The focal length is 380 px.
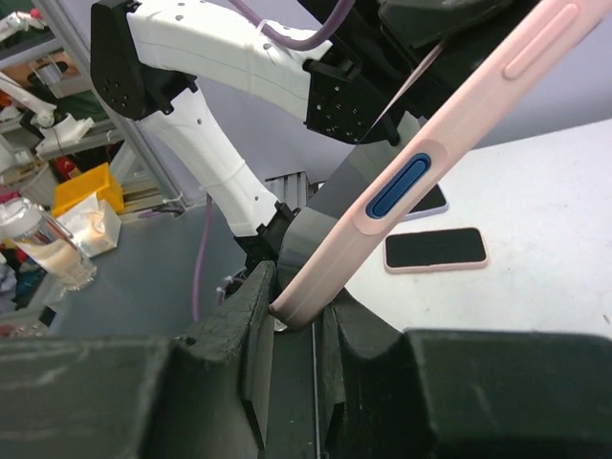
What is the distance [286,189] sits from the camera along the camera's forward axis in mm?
802

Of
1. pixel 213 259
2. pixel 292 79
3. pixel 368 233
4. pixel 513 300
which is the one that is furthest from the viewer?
pixel 213 259

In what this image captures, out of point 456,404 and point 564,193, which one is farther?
point 564,193

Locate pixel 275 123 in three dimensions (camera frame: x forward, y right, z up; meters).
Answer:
(0.752, -0.056, 0.208)

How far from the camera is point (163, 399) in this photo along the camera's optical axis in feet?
0.102

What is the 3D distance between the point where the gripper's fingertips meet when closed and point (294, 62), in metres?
0.200

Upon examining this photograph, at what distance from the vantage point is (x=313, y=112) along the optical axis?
0.994 ft

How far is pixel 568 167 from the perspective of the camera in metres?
0.634

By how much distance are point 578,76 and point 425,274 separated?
498 millimetres

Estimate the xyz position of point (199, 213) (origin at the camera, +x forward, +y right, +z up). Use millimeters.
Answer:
(825, -229, 32)

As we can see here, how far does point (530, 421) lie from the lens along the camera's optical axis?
30 mm

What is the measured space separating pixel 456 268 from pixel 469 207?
0.135 metres

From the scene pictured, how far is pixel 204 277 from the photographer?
0.683 m

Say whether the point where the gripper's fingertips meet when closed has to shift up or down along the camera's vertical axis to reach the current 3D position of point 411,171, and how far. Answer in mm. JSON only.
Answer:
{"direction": "up", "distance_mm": 33}

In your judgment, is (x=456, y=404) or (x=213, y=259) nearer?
(x=456, y=404)

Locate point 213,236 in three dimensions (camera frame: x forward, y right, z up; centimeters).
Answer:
(75.8, -18.1, -1.7)

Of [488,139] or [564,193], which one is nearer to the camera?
[564,193]

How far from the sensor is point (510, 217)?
595mm

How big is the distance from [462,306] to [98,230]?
71.1cm

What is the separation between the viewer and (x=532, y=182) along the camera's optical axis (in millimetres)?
633

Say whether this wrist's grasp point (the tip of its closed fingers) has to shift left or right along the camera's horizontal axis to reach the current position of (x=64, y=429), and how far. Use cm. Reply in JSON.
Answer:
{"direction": "left", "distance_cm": 1.6}

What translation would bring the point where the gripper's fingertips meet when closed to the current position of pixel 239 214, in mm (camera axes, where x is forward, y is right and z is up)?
(342, -81, 36)

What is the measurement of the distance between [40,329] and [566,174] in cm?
97.8

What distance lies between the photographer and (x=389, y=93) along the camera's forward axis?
0.884 ft

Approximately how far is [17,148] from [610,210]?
306.7cm

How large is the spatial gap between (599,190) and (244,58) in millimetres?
589

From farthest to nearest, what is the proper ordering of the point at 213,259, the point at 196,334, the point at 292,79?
the point at 213,259
the point at 292,79
the point at 196,334
